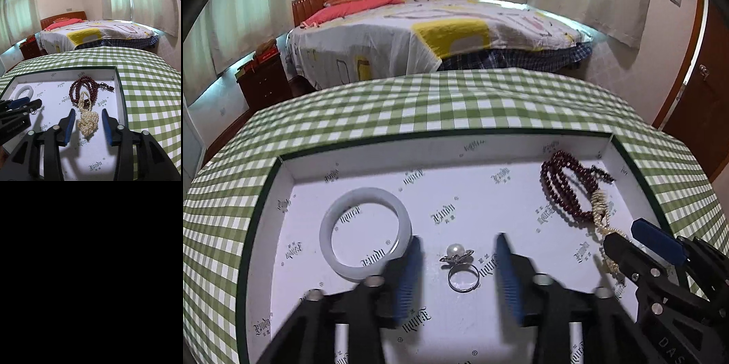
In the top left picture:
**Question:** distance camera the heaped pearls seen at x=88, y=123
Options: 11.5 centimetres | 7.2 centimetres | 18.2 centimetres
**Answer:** 11.5 centimetres

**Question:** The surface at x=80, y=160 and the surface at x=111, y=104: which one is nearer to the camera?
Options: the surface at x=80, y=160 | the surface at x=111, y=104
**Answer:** the surface at x=80, y=160

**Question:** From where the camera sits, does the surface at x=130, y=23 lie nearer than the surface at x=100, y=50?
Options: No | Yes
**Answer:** No

